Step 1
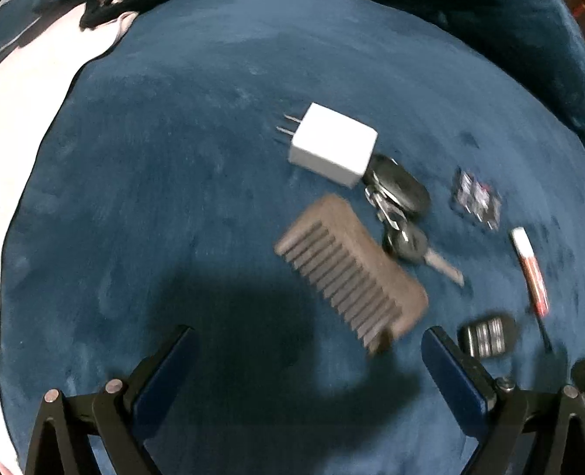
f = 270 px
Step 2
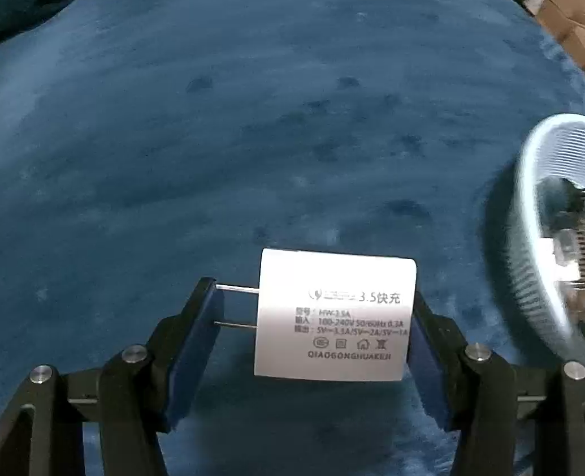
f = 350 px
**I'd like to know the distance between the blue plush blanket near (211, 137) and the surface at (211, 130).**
roughly 9 mm

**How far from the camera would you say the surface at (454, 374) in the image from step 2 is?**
roughly 69 mm

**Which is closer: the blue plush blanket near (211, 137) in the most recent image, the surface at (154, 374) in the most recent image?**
the surface at (154, 374) in the most recent image

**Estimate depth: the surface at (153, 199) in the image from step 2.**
roughly 285 mm

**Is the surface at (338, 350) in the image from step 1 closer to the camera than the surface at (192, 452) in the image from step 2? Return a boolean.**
true

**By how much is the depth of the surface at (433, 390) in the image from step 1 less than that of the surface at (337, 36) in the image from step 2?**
247 mm

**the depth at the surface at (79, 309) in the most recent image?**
roughly 244 mm

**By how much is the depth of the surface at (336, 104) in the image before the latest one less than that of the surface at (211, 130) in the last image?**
113 mm

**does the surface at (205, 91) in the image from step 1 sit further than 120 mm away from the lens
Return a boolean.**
true

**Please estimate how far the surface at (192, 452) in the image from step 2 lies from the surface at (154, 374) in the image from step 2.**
roughly 185 mm

